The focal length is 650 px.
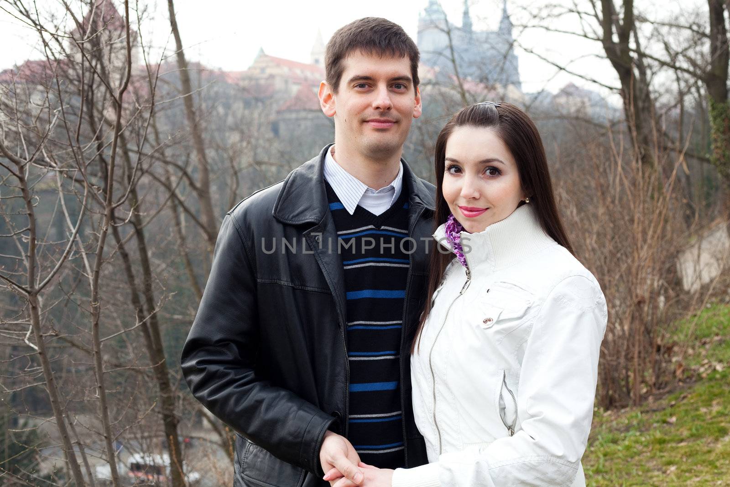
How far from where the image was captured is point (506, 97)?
462 inches

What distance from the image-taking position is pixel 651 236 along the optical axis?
573 cm

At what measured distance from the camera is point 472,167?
6.27 feet

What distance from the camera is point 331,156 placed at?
8.11 feet

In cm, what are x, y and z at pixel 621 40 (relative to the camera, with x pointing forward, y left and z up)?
(1080, -427, 337)

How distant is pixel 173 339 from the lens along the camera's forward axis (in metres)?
13.2

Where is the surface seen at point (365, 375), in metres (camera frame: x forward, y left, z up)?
(2.14, 0.00, -0.44)

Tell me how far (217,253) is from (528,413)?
114 centimetres

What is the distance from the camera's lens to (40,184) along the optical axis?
489 cm

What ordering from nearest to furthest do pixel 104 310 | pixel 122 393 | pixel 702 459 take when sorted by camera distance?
pixel 702 459 → pixel 104 310 → pixel 122 393

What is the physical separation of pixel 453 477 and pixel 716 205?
1341 centimetres

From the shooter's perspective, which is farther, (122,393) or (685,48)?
(685,48)

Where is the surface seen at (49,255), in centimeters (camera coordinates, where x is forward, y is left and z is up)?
(405, 197, -7)

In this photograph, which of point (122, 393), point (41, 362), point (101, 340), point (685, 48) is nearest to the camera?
point (41, 362)

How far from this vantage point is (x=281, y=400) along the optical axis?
6.55 feet

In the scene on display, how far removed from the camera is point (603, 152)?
7047mm

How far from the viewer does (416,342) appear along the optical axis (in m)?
2.10

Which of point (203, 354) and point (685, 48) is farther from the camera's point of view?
point (685, 48)

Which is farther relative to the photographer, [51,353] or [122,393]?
[51,353]

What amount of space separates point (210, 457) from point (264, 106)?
35.1 ft

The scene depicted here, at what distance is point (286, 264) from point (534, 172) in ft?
2.76

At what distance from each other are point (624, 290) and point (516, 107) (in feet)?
14.7

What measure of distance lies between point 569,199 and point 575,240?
41cm
